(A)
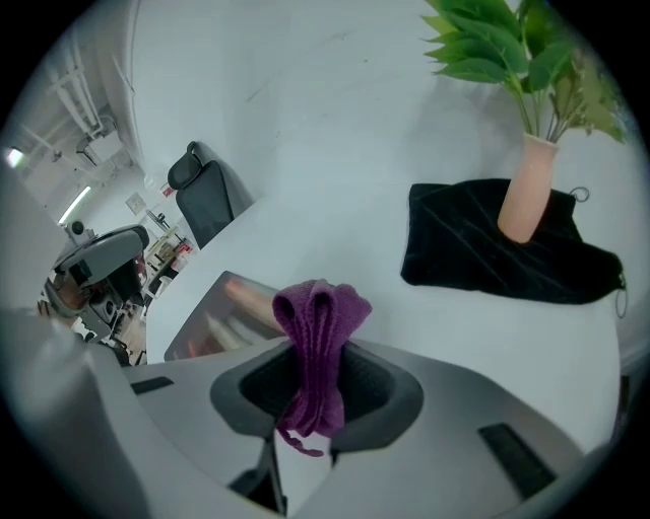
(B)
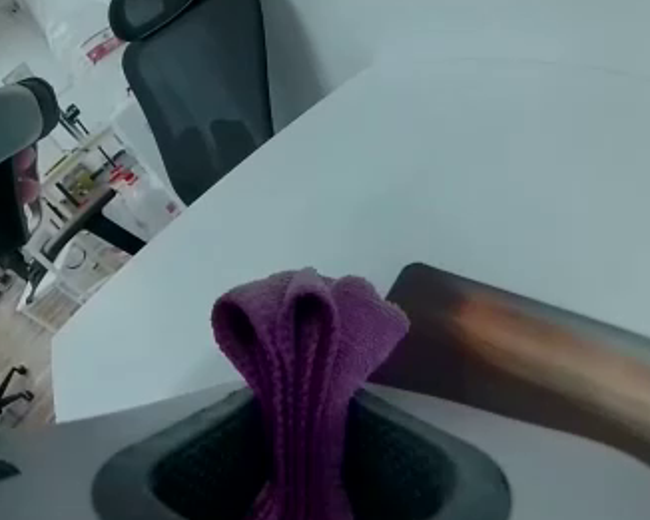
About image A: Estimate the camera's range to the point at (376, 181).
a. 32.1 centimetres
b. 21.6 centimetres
a. 32.1 centimetres
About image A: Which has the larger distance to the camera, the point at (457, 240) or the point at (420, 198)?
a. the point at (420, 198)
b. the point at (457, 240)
a. the point at (420, 198)
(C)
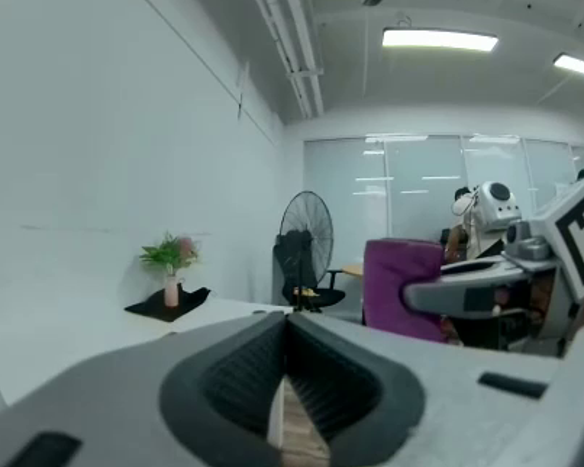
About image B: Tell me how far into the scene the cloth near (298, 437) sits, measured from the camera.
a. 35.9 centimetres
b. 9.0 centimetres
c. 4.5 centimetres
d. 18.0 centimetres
b. 9.0 centimetres
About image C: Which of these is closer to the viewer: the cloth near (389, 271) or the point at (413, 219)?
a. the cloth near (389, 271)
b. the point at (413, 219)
a. the cloth near (389, 271)
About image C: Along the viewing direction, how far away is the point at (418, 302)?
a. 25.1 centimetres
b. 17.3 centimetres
b. 17.3 centimetres
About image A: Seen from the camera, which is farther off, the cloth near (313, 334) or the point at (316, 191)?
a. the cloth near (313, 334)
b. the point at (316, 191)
b. the point at (316, 191)
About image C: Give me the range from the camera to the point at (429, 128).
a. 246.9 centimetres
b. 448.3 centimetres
a. 246.9 centimetres
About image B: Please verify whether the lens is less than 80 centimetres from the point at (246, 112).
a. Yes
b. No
a. Yes
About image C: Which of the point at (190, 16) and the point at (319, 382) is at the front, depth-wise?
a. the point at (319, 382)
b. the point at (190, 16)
a. the point at (319, 382)
